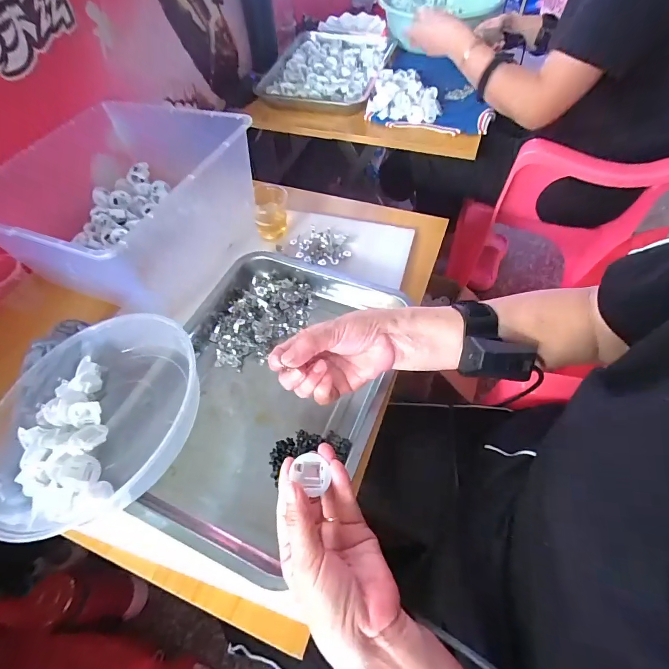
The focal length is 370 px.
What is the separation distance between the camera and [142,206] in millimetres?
663

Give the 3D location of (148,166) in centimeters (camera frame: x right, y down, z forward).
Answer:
(-33.9, -30.6, 68.3)

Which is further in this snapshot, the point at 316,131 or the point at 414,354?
the point at 316,131

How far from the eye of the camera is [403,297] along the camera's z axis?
48.9cm

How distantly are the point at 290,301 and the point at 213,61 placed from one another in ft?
2.170

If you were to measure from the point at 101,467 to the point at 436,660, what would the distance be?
1.122ft

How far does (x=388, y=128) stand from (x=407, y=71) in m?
0.136

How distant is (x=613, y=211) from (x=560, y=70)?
0.356m

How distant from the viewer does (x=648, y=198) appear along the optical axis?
77.7 cm

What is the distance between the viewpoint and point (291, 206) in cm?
66.0

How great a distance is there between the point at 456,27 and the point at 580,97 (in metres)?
0.246

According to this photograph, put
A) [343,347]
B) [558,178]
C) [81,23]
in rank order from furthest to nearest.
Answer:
1. [558,178]
2. [81,23]
3. [343,347]

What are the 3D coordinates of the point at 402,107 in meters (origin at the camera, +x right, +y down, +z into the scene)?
(0.134, -0.451, 0.744)

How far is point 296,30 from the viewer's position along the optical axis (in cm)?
90.8

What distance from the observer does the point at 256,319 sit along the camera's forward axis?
507 mm

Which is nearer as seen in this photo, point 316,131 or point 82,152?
point 82,152

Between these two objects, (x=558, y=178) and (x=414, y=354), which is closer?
(x=414, y=354)

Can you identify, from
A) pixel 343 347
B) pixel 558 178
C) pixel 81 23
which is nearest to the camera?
pixel 343 347

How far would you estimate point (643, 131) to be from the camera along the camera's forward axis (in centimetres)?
72.4

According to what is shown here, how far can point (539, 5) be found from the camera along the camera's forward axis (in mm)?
1484

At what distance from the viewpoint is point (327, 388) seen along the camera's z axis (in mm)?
346

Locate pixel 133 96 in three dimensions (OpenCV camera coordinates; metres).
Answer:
(-0.375, -0.443, 0.701)

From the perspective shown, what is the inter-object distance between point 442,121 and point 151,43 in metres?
0.577
